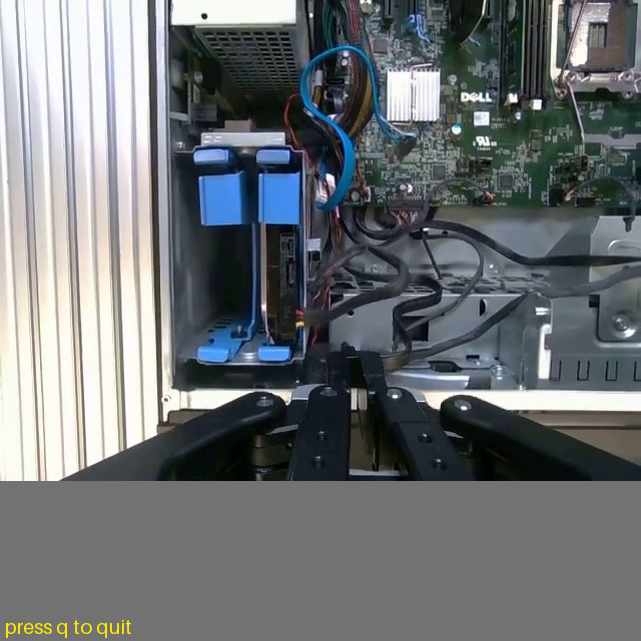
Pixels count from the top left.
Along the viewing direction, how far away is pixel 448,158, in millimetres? 337 millimetres
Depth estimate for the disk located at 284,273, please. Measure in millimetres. 214 millimetres
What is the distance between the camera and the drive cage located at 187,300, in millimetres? 237 millimetres
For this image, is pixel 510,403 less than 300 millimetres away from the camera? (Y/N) Y
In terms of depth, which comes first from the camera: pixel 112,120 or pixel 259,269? pixel 259,269
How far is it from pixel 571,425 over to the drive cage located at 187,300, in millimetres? 218 millimetres
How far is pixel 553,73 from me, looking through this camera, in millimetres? 329 millimetres
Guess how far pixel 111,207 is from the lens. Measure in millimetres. 366 millimetres
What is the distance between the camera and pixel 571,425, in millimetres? 198 millimetres
